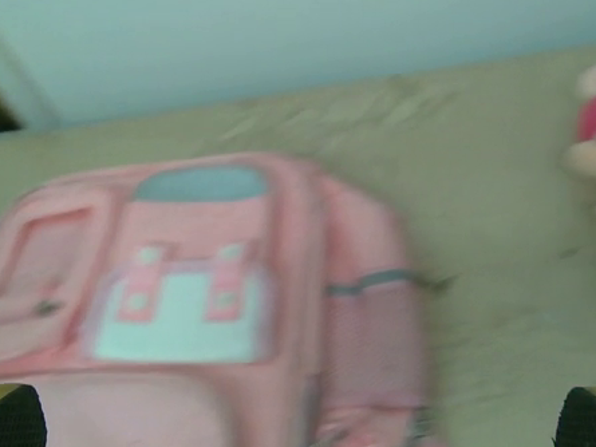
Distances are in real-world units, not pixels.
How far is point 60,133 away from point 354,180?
413 mm

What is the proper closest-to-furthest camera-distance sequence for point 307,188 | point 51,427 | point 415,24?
point 51,427 < point 307,188 < point 415,24

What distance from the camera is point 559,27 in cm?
51.1

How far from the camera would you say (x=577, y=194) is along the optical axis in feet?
1.34

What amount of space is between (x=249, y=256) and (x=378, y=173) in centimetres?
17.2

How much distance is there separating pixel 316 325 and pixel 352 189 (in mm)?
130

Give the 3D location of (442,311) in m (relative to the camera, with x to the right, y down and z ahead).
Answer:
(0.104, 0.063, 0.376)

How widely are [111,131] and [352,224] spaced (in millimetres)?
382

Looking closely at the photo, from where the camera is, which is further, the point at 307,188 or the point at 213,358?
the point at 307,188

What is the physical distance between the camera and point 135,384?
11.80 inches

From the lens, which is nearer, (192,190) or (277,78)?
(192,190)

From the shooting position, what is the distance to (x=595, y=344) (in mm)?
332

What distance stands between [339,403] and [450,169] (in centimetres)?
24.1

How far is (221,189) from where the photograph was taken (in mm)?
410

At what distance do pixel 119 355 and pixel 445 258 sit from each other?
9.58 inches

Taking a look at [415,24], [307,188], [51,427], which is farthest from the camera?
[415,24]

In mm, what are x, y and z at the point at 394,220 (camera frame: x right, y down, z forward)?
(75, -3, 405)

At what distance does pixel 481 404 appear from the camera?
1.074ft

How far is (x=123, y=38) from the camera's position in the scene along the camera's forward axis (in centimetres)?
61.3

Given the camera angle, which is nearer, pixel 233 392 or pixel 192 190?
pixel 233 392

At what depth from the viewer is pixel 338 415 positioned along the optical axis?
304mm

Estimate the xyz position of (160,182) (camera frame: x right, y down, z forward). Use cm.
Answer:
(-11.2, -3.3, 42.5)

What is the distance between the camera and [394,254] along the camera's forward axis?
1.240ft
